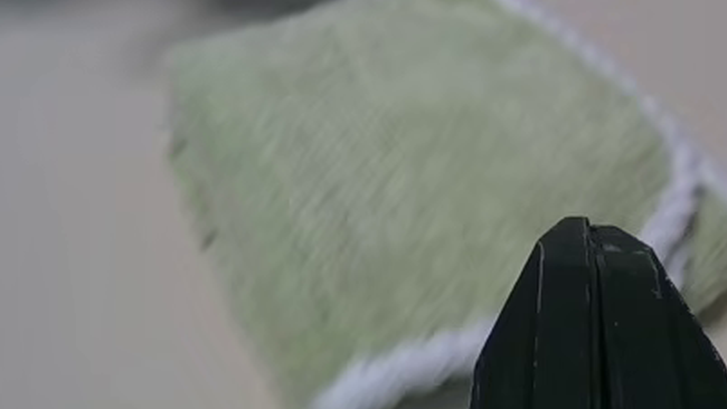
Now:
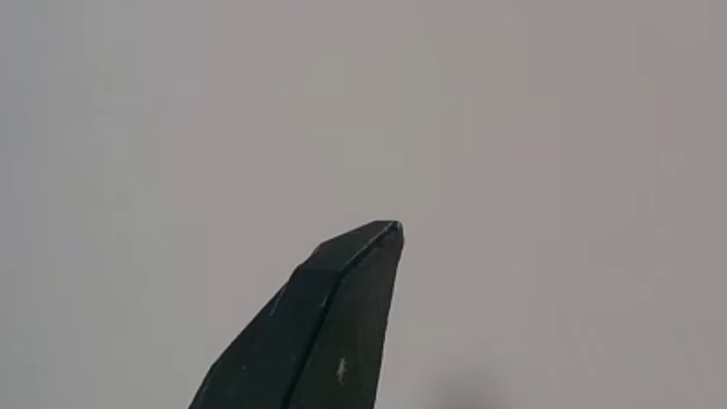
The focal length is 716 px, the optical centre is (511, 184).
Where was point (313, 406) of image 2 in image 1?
on the gripper
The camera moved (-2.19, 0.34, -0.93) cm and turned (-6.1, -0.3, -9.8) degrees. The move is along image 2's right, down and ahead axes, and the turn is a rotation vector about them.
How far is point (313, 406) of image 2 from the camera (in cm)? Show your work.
In image 1: it moves with the camera, so can't triangulate
Depth by eye ≈ 8.1 cm
